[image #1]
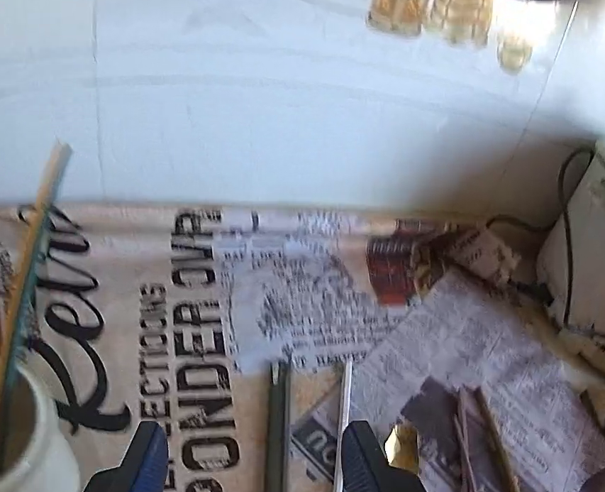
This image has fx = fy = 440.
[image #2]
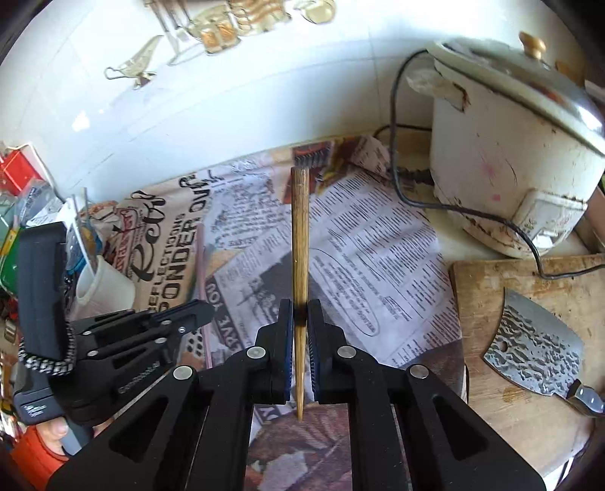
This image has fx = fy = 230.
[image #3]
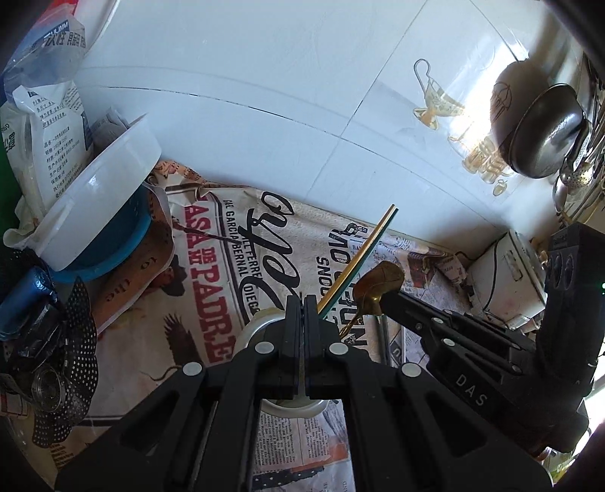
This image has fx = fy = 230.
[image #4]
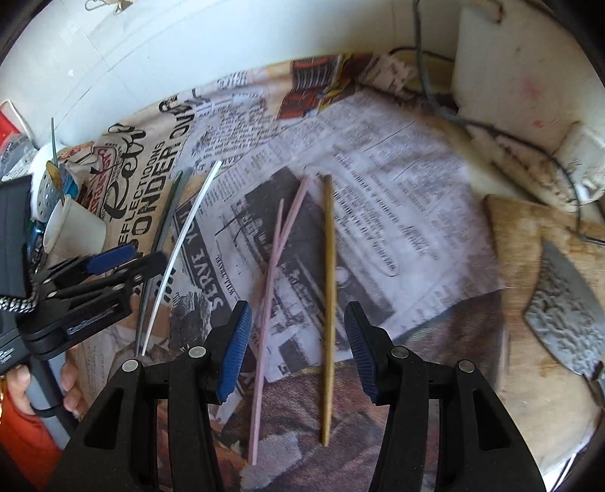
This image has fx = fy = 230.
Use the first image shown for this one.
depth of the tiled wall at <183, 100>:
34.1 centimeters
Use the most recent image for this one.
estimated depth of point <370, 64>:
22.3 centimeters
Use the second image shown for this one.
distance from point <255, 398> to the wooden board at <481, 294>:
23.9 centimeters
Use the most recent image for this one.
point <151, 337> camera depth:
19.4 centimeters
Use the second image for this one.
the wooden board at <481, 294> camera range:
18.4 centimeters
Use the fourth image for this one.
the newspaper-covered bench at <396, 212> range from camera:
18.2 centimeters
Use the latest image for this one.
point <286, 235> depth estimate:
19.4 centimeters
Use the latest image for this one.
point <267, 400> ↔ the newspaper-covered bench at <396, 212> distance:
18.5 centimeters
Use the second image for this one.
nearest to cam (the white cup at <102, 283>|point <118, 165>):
the white cup at <102, 283>
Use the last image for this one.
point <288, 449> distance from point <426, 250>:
19.2 centimeters
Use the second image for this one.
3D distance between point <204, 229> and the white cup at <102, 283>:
19.9 centimeters
